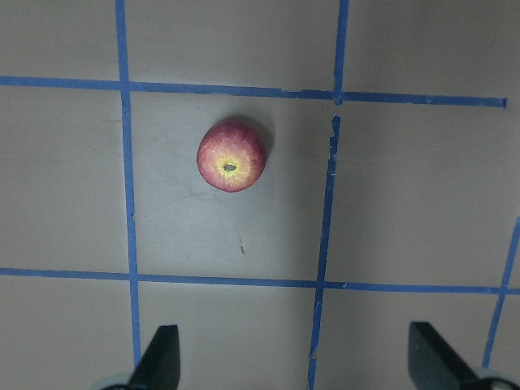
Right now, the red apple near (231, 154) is 9.6 in from the gripper tips.
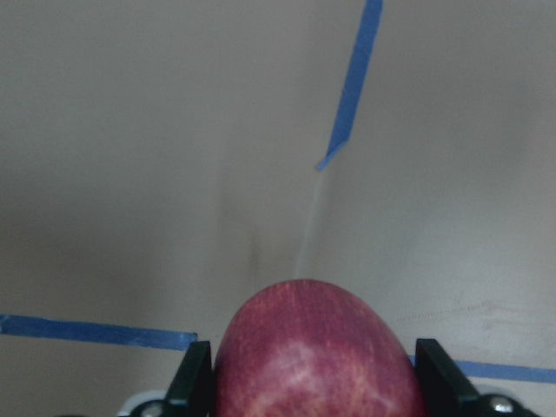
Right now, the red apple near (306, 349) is 1.9 in from the gripper tips.
